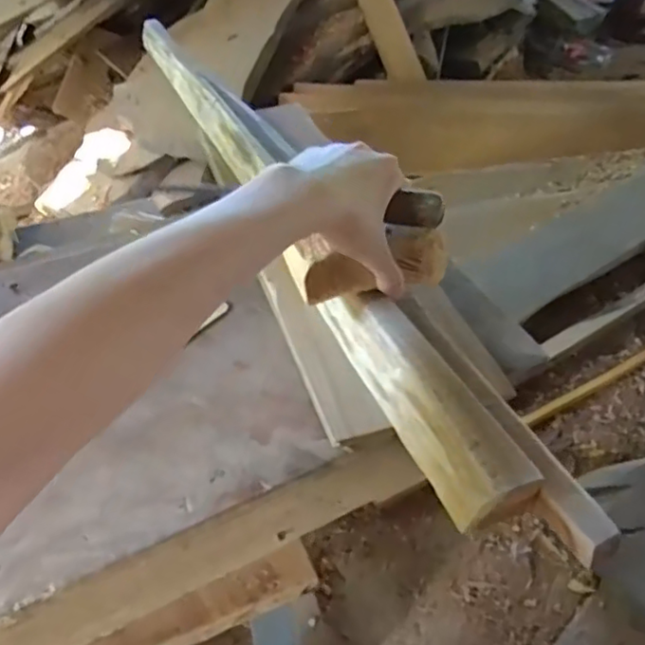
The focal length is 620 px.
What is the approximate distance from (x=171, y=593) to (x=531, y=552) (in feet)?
2.984

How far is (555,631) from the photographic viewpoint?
108.3 centimetres

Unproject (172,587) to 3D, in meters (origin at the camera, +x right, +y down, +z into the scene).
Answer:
(-0.118, 0.207, 0.483)

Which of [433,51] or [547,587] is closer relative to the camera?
[547,587]

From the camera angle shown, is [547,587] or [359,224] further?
[547,587]

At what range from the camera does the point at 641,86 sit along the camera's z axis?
2.190 m

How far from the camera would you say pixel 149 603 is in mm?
480

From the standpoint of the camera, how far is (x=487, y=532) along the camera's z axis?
1.220 meters

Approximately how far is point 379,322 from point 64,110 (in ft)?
7.180

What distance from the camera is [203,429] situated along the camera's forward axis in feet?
1.599

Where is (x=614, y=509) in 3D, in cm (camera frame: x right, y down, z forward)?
(59.5, 38.2, 126.0)

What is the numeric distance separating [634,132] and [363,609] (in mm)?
1816

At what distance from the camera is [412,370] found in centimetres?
45.2

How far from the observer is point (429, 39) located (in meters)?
2.381

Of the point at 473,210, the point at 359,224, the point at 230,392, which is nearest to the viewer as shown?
the point at 359,224

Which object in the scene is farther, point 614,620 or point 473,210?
point 473,210

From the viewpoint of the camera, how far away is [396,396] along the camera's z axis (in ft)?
1.525

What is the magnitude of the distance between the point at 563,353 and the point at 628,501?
1.227ft

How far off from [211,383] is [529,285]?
1.190 metres

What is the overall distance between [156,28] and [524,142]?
1554 millimetres

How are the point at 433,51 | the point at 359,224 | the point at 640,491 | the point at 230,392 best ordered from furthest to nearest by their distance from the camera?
the point at 433,51 > the point at 640,491 > the point at 230,392 > the point at 359,224

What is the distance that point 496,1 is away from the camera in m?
2.466

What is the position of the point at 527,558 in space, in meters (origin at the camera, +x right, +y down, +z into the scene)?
(0.394, 0.452, 1.186)
